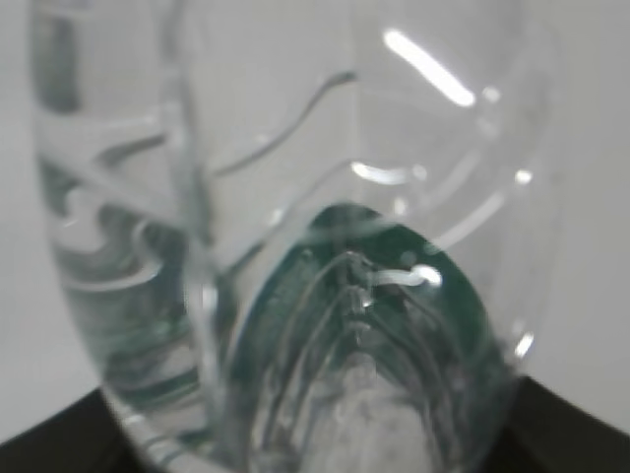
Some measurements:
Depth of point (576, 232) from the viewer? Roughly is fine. ~34 centimeters
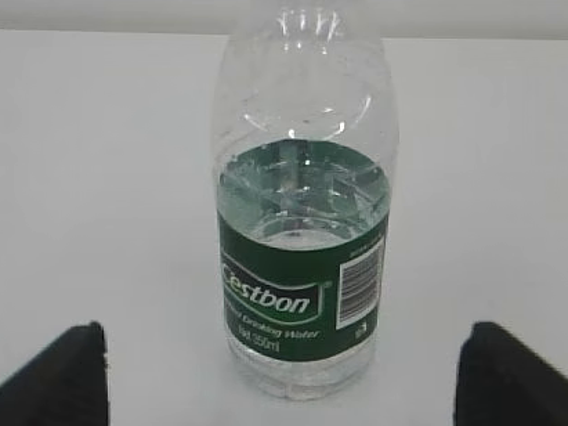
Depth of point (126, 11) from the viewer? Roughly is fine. ~53 centimeters
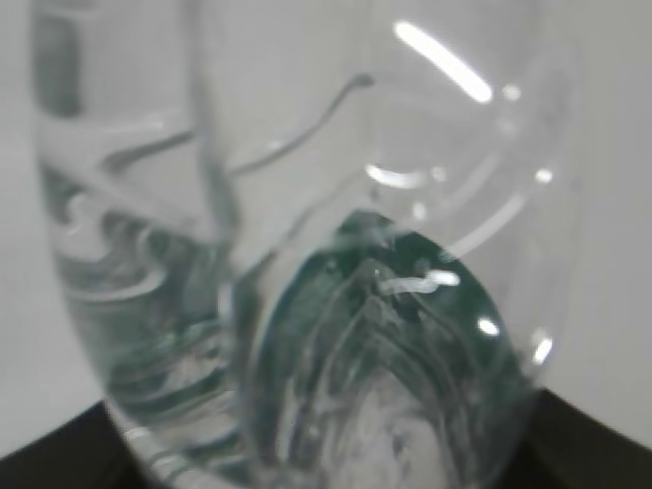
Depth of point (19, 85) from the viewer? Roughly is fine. ~26 centimeters
